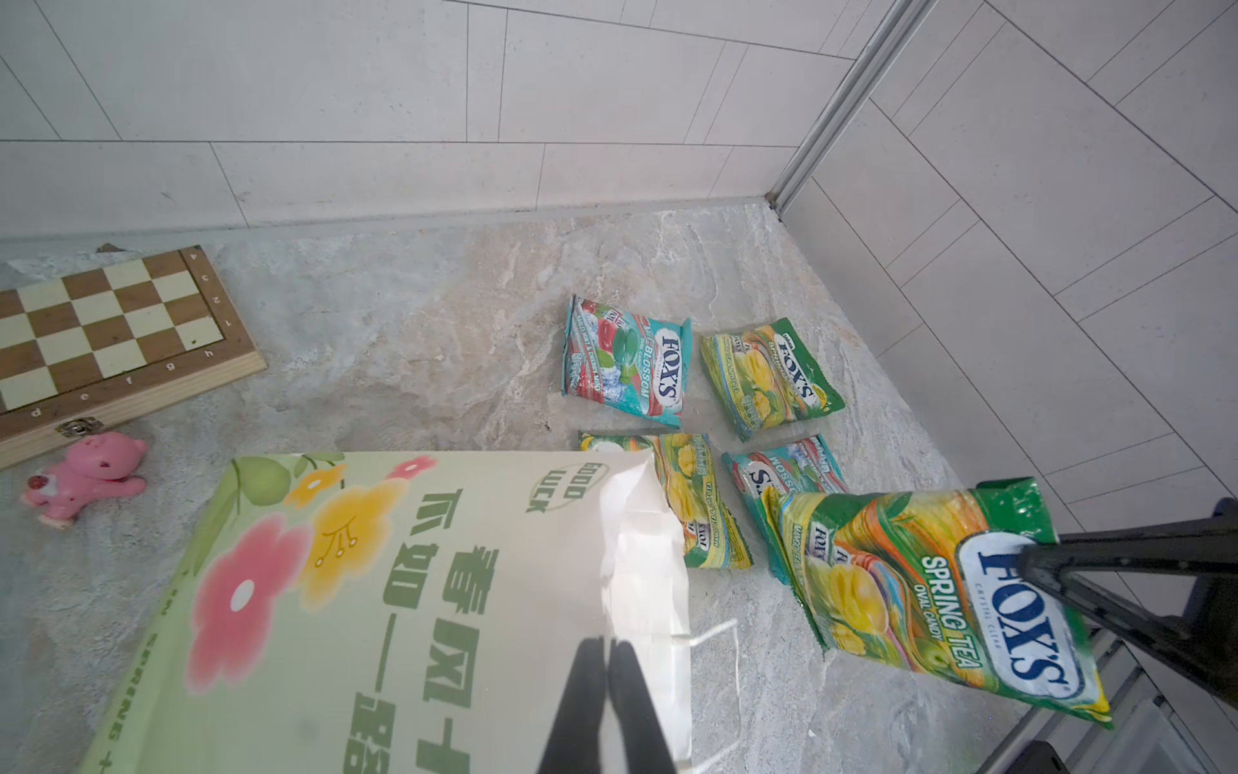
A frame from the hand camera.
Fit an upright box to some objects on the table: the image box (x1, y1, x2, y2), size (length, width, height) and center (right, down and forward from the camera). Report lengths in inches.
- blue candy bag: [562, 295, 693, 428], [5.9, 4.6, 0.9], [0.4, -1.0, 19.6] in

